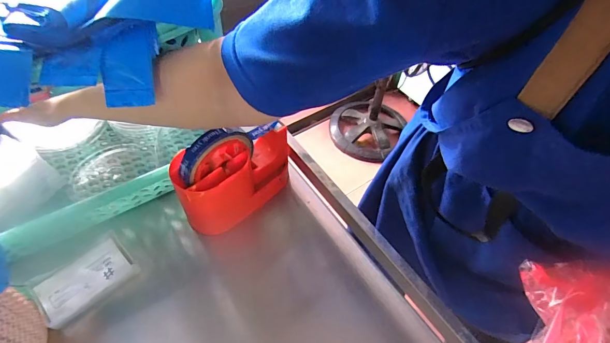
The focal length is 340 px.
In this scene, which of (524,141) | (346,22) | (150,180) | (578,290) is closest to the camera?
(346,22)

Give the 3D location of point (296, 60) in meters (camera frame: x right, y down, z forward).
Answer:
(-0.006, -0.075, 0.228)

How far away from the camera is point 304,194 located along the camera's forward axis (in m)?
0.472

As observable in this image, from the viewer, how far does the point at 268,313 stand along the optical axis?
41.3 centimetres

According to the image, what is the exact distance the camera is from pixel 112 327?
36.1cm

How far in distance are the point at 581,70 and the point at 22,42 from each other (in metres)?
0.367

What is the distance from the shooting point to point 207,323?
392mm

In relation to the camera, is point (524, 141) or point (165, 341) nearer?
point (524, 141)

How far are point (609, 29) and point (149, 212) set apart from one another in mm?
469

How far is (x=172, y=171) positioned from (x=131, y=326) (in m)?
0.171

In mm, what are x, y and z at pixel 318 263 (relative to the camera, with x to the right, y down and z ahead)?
(17, 120, 440)

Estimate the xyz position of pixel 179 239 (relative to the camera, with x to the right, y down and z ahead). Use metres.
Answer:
(-0.157, 0.085, 0.424)

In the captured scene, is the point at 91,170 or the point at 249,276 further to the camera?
the point at 91,170

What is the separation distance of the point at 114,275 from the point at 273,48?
319 millimetres

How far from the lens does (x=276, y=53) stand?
23.1cm

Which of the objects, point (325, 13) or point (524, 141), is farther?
point (524, 141)

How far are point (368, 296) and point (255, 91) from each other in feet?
0.964

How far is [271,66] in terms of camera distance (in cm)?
24.0

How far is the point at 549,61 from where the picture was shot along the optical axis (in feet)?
0.618

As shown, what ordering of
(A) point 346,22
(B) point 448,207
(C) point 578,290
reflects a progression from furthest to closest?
(B) point 448,207 > (C) point 578,290 > (A) point 346,22

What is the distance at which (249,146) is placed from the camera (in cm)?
40.3

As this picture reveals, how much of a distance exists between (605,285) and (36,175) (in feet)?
2.083

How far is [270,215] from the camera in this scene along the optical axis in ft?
1.510
